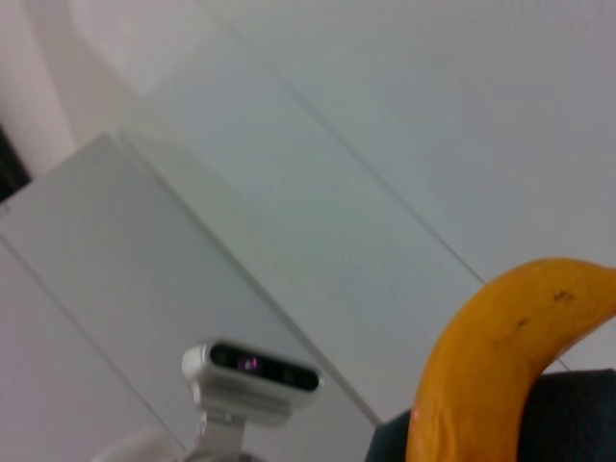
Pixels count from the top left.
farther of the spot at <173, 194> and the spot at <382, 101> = spot at <173, 194>
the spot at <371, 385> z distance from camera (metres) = 1.11
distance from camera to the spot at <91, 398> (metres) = 1.25
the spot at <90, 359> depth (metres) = 1.26
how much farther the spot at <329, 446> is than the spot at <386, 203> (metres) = 0.63
